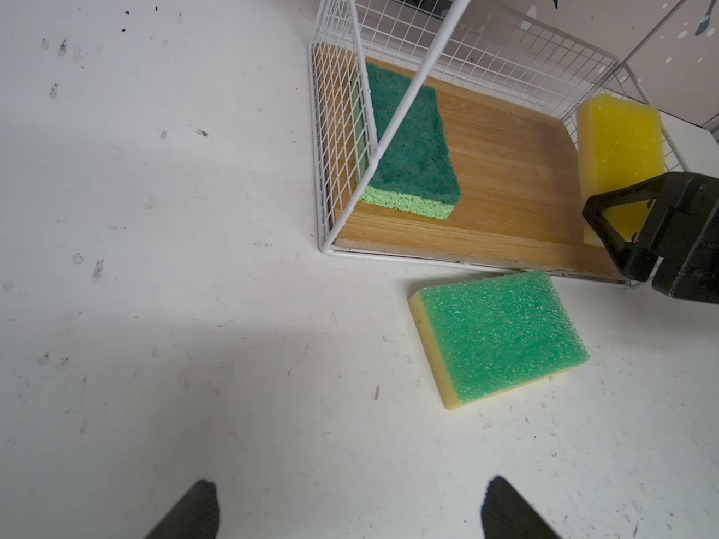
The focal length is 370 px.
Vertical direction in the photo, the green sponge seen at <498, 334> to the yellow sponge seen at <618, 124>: up.
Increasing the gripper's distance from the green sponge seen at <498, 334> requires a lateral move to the left.
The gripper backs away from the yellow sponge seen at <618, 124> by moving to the left.
